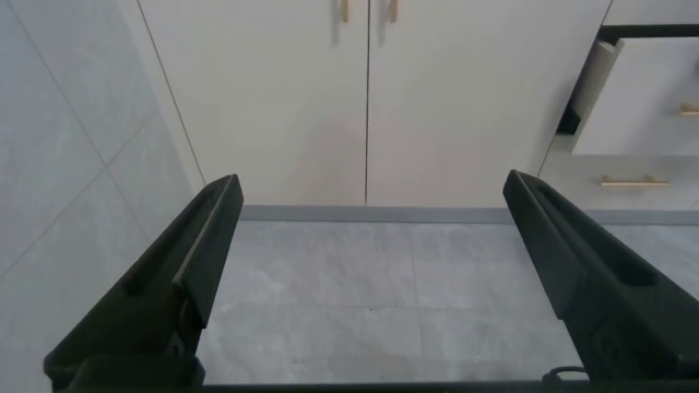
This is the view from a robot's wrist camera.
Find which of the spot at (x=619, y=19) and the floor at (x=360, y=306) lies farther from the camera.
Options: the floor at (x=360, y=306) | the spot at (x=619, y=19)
the floor at (x=360, y=306)
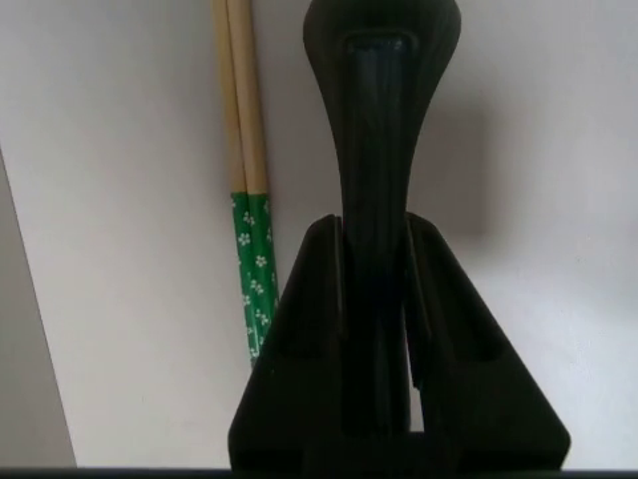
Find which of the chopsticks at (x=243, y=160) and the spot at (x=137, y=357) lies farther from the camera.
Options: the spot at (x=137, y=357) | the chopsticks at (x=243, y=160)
the spot at (x=137, y=357)
